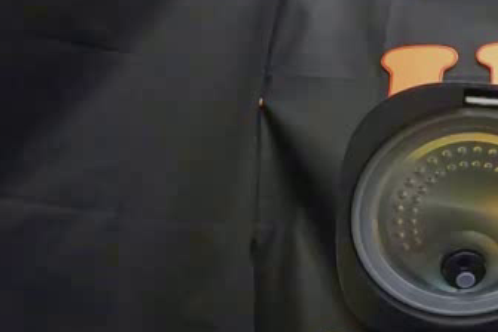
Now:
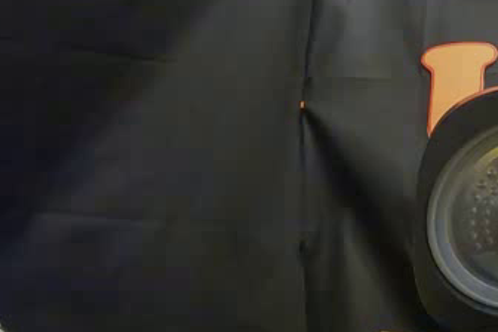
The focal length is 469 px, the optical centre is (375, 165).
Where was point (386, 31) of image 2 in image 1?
[348, 31]
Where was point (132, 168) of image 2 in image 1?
[86, 158]
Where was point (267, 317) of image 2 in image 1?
[216, 314]
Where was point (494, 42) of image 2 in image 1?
[455, 45]
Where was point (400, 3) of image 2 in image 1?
[365, 4]
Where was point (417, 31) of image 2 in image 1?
[379, 33]
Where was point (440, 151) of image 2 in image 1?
[365, 146]
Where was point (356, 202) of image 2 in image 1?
[308, 201]
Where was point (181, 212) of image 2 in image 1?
[132, 204]
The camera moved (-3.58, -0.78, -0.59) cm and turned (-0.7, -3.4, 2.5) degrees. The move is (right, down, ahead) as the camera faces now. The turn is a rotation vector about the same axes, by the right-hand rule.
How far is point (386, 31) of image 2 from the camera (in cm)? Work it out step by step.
Match in image 1: (348, 31)
Lens distortion: too large to triangulate
Depth: about 96.7 cm
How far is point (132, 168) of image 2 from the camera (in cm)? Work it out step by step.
Match in image 1: (86, 158)
Lens distortion: too large to triangulate
Depth: about 74.8 cm
